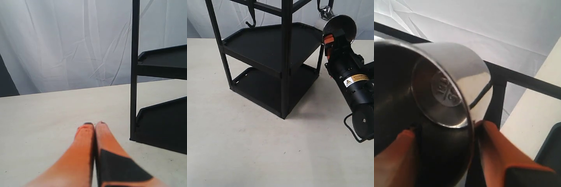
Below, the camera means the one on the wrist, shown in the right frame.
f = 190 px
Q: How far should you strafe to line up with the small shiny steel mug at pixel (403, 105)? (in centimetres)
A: 4.0 centimetres to the left
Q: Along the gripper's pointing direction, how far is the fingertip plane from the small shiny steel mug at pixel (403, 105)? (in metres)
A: 0.042 metres
